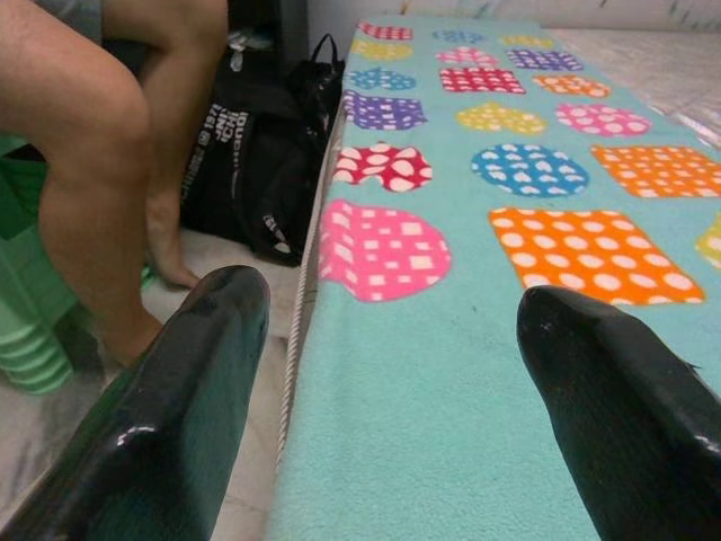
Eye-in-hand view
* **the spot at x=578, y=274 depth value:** 365 millimetres
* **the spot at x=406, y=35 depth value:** 1052 millimetres
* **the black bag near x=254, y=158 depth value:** 1018 millimetres
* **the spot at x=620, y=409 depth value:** 66 millimetres
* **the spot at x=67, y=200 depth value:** 531 millimetres
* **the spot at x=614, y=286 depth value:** 354 millimetres
